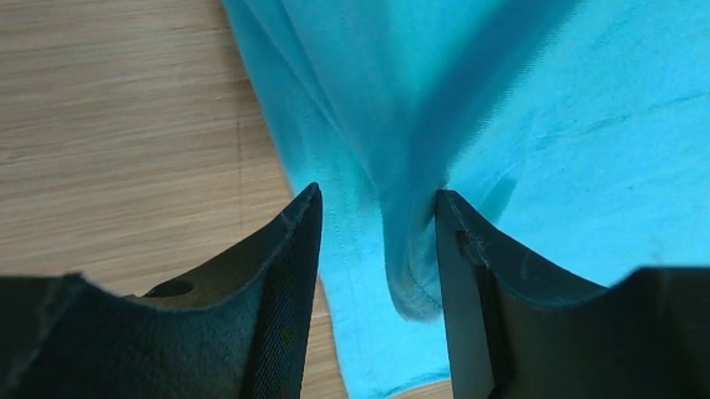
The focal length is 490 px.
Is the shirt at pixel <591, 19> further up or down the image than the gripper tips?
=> Up
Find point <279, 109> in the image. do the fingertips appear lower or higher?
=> Lower
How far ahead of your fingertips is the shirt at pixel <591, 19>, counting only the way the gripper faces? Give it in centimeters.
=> Approximately 4.0 centimeters
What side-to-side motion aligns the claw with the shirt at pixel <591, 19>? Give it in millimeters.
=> 64 millimeters right
